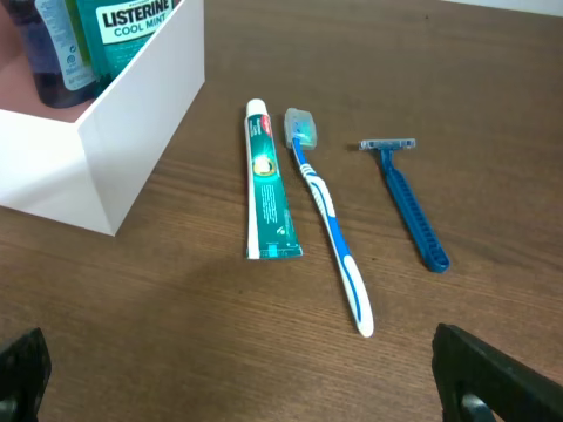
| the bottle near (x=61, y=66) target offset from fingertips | 13.4cm left; 5.0cm up; 24.3cm forward |
